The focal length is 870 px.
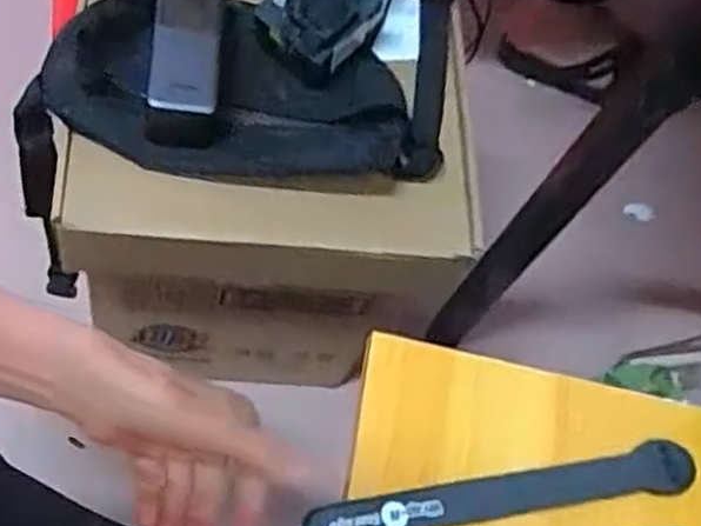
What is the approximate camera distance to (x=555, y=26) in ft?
4.047

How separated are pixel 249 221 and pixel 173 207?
2.35 inches

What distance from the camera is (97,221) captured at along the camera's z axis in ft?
2.069

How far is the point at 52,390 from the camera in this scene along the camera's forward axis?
0.390 m

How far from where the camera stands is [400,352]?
490 mm

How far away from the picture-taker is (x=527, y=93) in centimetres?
133.4

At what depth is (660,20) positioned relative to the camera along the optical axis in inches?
46.47

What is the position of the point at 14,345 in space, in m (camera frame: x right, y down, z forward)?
(-0.157, 0.038, 0.381)

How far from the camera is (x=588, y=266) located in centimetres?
129.3

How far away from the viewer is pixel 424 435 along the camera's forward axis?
1.621ft

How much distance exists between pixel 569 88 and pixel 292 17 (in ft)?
2.289

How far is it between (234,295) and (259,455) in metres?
0.392

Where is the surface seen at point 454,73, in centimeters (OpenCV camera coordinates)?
(7.7, -15.0, 73.3)

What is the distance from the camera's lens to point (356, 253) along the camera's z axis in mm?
678

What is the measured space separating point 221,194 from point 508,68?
0.747 metres

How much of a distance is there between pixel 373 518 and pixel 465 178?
35.5 centimetres

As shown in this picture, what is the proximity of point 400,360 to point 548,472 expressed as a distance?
0.095 metres

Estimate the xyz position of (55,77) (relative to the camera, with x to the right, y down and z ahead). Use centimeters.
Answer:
(-22.8, -14.3, 64.7)
